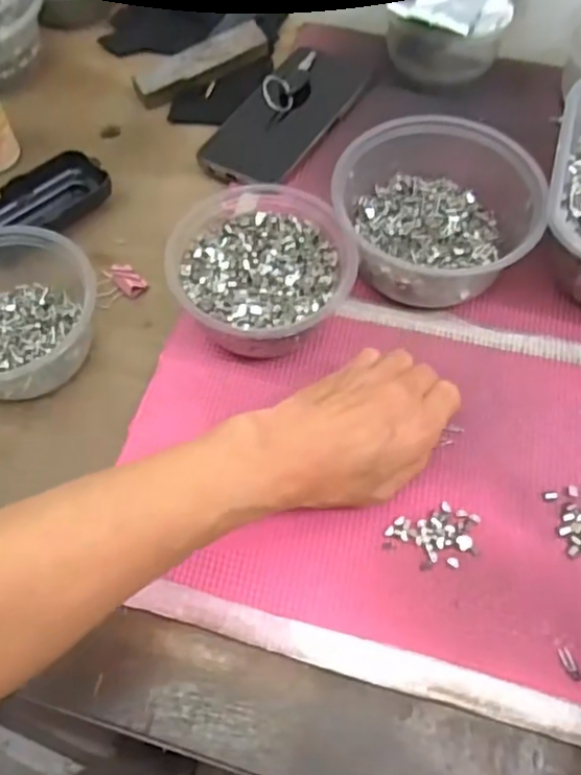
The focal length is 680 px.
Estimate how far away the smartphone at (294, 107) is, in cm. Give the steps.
Edge pixels: (340, 57), (226, 180)
Actual size across the line of sight ≈ 13.8 cm
Size in pixels = √((340 − 226)² + (180 − 57)²) = 168 px
Depth = focal length × actual size ÷ size in pixels = 680 × 13.8 ÷ 168 = 55.9 cm
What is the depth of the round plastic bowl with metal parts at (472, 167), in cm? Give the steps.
Edge pixels: (331, 203), (547, 203)
Actual size across the line of sight ≈ 14.8 cm
Size in pixels = 547 − 331 = 216 px
Depth = focal length × actual size ÷ size in pixels = 680 × 14.8 ÷ 216 = 46.6 cm
